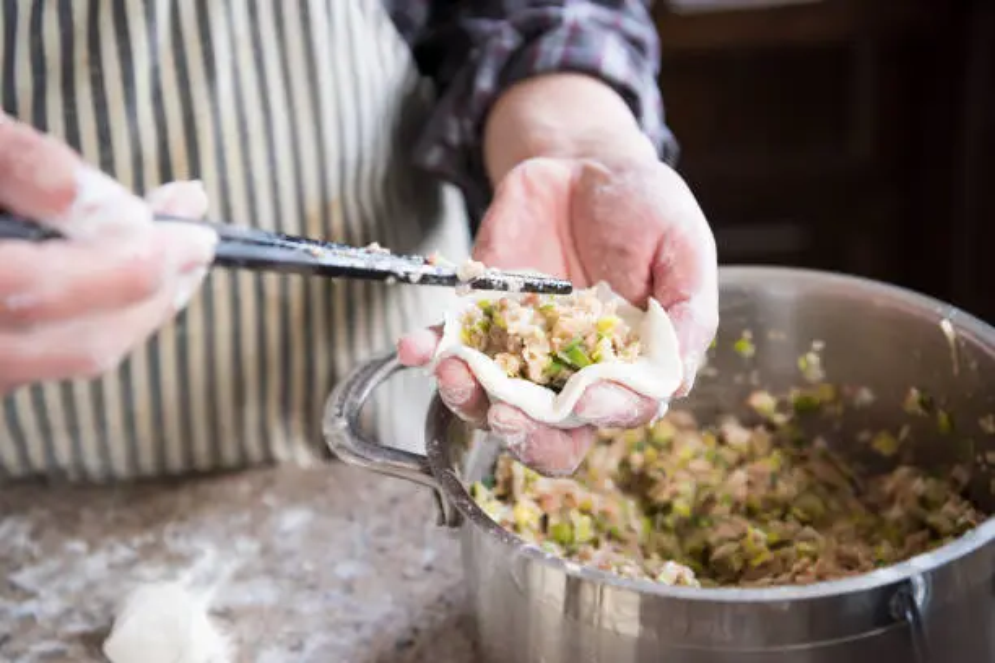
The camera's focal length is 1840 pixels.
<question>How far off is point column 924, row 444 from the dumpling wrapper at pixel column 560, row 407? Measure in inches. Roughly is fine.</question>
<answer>It comes to 7 inches.</answer>
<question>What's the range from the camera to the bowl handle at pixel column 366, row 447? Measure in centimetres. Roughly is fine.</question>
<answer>The depth is 61 centimetres.</answer>
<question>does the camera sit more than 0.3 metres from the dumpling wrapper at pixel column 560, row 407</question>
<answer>yep</answer>
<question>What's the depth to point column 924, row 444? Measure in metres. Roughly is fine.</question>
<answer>Looks like 0.69 metres.</answer>
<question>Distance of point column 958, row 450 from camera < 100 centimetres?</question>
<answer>yep</answer>
